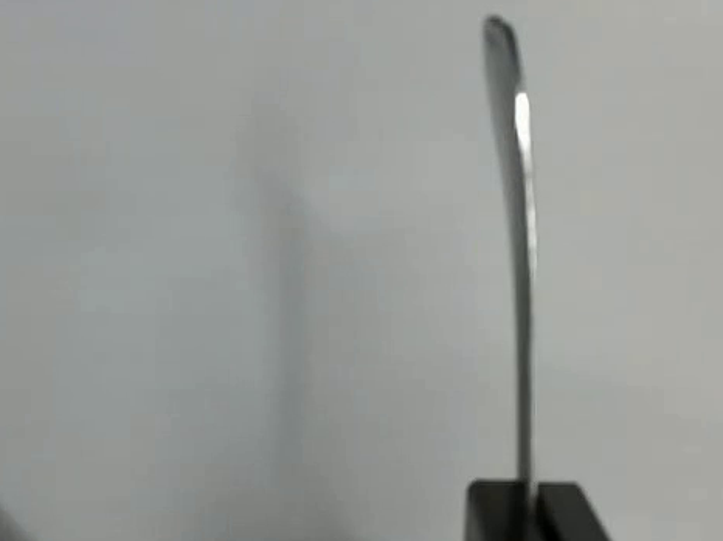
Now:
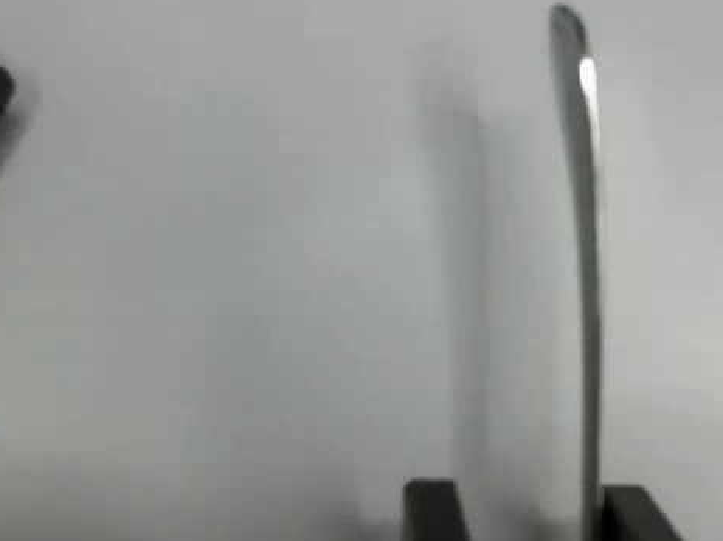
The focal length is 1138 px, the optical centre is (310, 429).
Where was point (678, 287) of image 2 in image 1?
out of view
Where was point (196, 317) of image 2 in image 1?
out of view
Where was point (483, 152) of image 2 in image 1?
out of view
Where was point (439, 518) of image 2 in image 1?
on the gripper
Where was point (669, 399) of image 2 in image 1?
out of view
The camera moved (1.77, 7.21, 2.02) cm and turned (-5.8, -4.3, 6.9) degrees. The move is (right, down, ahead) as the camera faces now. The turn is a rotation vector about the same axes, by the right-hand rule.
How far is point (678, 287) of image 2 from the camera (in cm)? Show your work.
Same point in image 1: out of view, so can't triangulate
Estimated depth ≈ 19.6 cm
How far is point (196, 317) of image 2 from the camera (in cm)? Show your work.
Same point in image 1: out of view, so can't triangulate
Estimated depth ≈ 20.6 cm
